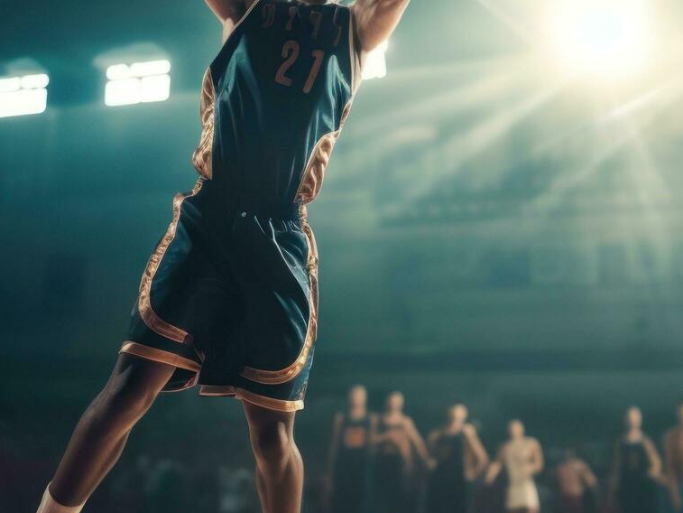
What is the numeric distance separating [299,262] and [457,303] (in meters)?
12.4

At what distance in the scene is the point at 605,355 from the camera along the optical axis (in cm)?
1419

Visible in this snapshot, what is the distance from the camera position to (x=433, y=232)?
15.2 meters

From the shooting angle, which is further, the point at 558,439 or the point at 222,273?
the point at 558,439

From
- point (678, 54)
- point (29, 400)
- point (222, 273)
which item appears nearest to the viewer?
point (222, 273)

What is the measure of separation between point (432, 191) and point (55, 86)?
20.8 ft

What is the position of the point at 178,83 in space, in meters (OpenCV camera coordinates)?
(-2.47, -2.61, 16.19)

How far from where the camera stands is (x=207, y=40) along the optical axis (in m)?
16.0

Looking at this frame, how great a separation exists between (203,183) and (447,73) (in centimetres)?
1275

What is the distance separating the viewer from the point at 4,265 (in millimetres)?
17760

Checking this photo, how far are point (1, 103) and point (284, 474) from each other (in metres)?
15.6

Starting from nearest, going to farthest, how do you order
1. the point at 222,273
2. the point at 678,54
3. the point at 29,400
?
1. the point at 222,273
2. the point at 678,54
3. the point at 29,400

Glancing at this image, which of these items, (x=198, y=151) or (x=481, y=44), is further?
(x=481, y=44)

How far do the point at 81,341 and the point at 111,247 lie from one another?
1546 mm

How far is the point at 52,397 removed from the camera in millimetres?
16996

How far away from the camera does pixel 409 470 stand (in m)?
9.48

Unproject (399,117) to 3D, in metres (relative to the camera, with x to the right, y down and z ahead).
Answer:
(0.82, -1.99, 15.49)

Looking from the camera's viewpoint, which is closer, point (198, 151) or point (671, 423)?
point (198, 151)

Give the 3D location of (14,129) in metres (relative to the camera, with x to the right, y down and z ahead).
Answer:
(-5.25, -2.04, 17.17)

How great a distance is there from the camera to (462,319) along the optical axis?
1497 cm

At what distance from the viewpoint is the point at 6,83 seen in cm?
1707

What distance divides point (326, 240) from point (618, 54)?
4.91 meters

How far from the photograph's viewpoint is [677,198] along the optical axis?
13.9m
